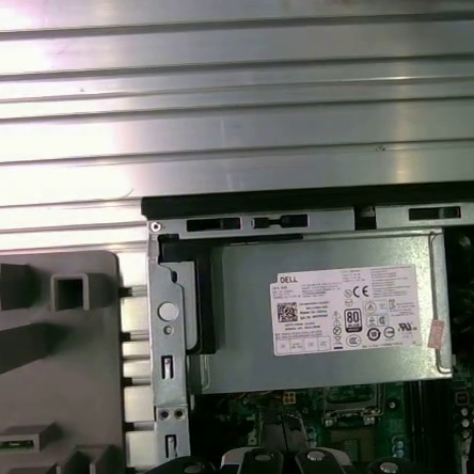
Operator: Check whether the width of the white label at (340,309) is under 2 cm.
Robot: No
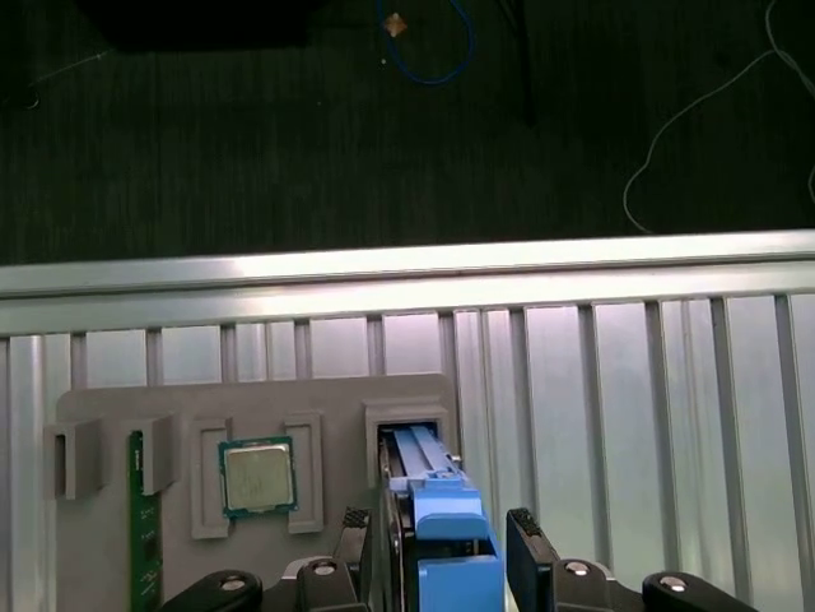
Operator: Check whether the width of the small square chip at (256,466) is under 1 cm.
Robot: No
